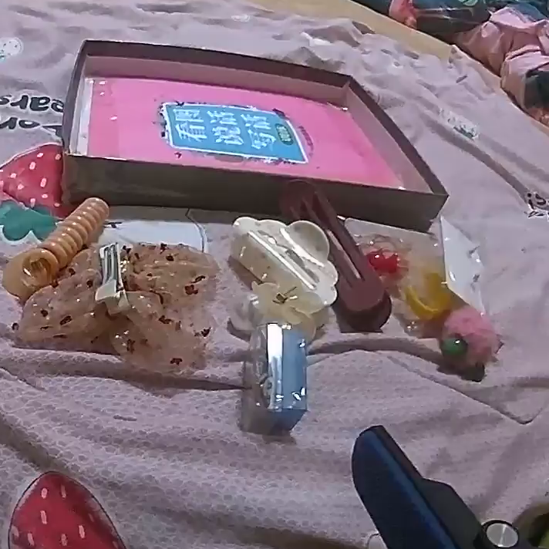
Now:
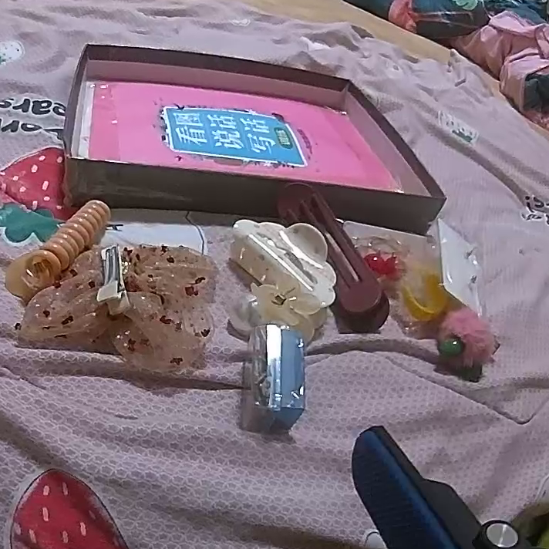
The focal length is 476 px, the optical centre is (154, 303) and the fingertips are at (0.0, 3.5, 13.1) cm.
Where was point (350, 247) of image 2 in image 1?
[352, 245]
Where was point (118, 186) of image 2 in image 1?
[117, 183]
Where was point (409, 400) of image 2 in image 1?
[411, 400]
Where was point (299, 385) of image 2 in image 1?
[300, 386]
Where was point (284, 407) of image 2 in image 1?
[286, 408]
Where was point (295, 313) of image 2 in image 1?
[297, 312]
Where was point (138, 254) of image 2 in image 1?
[137, 252]
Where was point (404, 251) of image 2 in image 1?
[406, 249]
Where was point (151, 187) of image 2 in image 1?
[151, 184]
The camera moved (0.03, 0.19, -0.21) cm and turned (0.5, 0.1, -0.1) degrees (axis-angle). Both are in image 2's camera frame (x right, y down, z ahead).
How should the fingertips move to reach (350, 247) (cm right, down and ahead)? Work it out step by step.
Match in image 1: (352, 245)
Lens distortion: too large to triangulate
Depth ≈ 28.0 cm
Right of the camera ≈ 12.4 cm
Down from the camera ≈ -3.5 cm
From the fingertips = (right, down, depth) − fingertips = (12.4, -3.5, 28.0) − (0.0, 3.5, 13.1) = (12.4, -7.0, 14.9) cm
Between the fingers? no
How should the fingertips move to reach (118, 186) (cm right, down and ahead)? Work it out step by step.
Match in image 1: (117, 183)
Lens distortion: small
With the camera's turn undone = (117, 183) rotated by (-0.5, -0.1, 0.1) degrees = (116, 187)
Parallax in x = 116 − 118 = -2 px, too small to triangulate
Depth ≈ 30.6 cm
Right of the camera ≈ -2.3 cm
Down from the camera ≈ -7.7 cm
From the fingertips = (right, down, depth) − fingertips = (-2.3, -7.7, 30.6) − (0.0, 3.5, 13.1) = (-2.3, -11.2, 17.5) cm
Between the fingers? no
